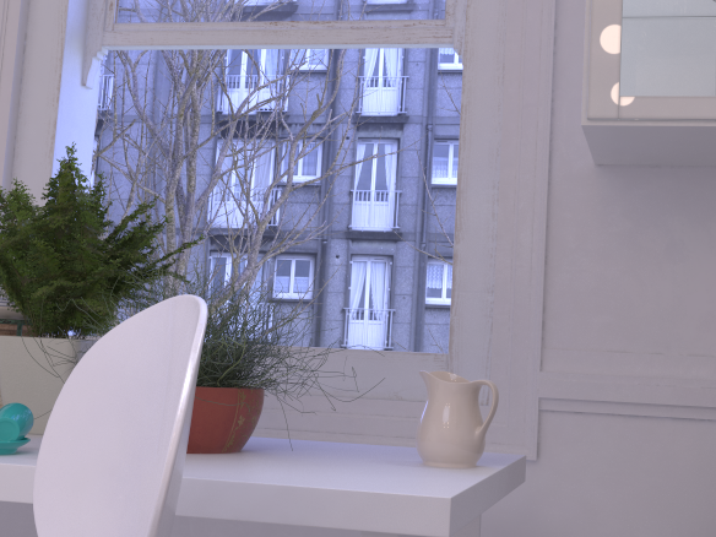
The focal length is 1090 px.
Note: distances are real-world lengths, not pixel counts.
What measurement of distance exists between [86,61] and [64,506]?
5.95 ft

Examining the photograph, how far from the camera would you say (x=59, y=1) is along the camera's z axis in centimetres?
280

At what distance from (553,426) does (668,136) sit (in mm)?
684

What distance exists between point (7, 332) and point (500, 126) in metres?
1.15

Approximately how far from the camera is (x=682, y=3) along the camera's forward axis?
1943 millimetres

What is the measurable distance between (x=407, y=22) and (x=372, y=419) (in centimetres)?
97

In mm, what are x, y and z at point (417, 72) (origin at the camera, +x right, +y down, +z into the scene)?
(330, -1084, 5992)

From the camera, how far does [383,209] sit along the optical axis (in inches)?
235

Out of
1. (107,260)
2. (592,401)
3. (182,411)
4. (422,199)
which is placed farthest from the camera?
(422,199)

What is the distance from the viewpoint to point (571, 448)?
7.58 feet

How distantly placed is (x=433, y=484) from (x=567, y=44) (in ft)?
4.14

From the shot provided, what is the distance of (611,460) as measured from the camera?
228cm

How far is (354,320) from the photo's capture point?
5950mm

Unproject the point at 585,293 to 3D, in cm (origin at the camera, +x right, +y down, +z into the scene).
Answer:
(49, 6, 233)

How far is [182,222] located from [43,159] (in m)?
1.74

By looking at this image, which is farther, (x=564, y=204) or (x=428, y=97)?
(x=428, y=97)

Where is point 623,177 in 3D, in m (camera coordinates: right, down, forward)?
(0.58, -0.20, 2.33)

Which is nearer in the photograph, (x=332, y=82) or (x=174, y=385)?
(x=174, y=385)

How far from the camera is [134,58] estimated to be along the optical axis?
21.3 ft

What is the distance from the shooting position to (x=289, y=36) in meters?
2.72

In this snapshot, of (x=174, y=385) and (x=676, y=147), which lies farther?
(x=676, y=147)

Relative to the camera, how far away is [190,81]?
13.6 ft

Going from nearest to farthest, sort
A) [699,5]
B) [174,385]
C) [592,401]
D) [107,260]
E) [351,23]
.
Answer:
[174,385] < [699,5] < [107,260] < [592,401] < [351,23]
